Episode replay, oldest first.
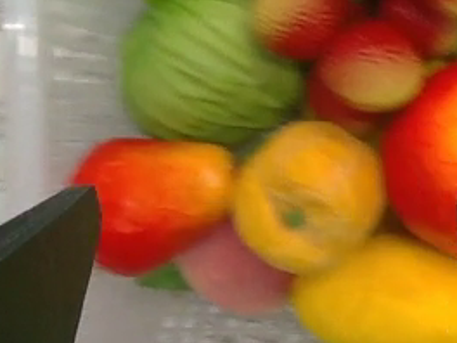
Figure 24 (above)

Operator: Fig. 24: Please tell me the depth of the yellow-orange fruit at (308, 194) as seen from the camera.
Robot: About 10.1 inches.
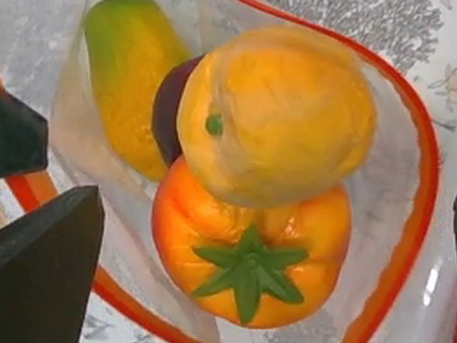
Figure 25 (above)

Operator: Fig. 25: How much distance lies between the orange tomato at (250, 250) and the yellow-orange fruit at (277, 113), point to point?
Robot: About 2.8 inches.
